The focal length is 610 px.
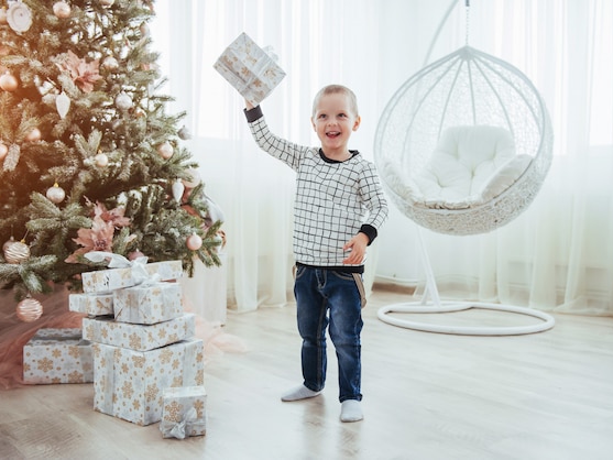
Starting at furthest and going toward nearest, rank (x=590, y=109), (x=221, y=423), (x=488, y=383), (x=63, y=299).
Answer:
1. (x=590, y=109)
2. (x=63, y=299)
3. (x=488, y=383)
4. (x=221, y=423)

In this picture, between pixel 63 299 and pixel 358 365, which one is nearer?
pixel 358 365

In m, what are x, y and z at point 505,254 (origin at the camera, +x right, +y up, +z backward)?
(1.12, -0.14, -3.38)

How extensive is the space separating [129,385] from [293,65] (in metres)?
2.29

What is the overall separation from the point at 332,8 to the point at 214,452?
2.91m

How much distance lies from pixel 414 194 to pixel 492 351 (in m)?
0.81

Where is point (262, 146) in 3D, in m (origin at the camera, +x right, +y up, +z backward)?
(-0.13, 0.24, -1.74)

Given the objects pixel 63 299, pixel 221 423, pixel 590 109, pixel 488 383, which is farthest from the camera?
pixel 590 109

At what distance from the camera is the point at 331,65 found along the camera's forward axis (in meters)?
3.57

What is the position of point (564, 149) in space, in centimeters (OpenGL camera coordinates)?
(139, 44, -323)

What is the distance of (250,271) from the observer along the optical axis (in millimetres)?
3164

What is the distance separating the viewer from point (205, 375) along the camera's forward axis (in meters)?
1.95

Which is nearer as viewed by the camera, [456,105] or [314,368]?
[314,368]

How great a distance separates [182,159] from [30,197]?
51cm

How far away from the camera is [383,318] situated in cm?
286

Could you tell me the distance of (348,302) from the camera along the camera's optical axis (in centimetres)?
160

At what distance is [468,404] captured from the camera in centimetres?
168

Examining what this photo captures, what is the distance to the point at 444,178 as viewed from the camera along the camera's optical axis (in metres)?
3.15

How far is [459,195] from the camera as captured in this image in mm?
3037

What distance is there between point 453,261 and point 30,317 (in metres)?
2.55

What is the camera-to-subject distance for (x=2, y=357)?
191 centimetres

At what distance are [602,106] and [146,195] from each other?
2.36 metres
